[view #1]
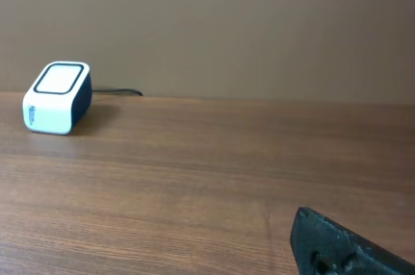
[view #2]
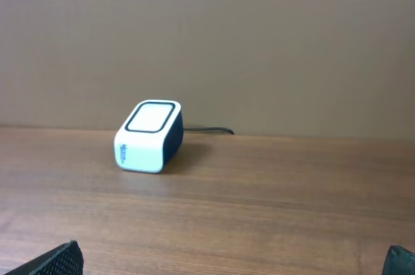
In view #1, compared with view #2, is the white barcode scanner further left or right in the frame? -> left
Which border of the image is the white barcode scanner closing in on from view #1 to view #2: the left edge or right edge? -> right edge
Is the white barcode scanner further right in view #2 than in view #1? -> yes
